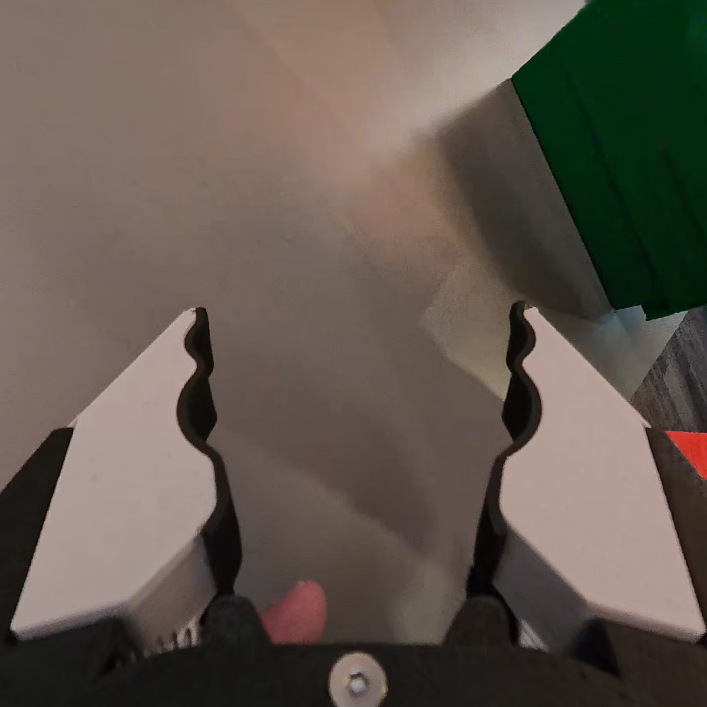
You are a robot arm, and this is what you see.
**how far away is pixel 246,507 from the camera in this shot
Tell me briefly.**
The range from the camera to pixel 246,507 is 0.210 meters.

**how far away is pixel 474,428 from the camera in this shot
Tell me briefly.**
The range from the camera to pixel 474,428 is 0.319 meters.

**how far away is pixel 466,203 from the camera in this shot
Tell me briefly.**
The range from the camera to pixel 466,203 is 0.379 meters.

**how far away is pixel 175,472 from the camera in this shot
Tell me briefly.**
The range from the camera to pixel 175,472 is 0.079 meters.

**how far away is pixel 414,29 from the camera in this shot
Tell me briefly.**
The range from the camera to pixel 414,29 is 0.391 meters.

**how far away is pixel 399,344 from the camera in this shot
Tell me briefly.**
The range from the camera to pixel 399,344 is 0.294 meters.

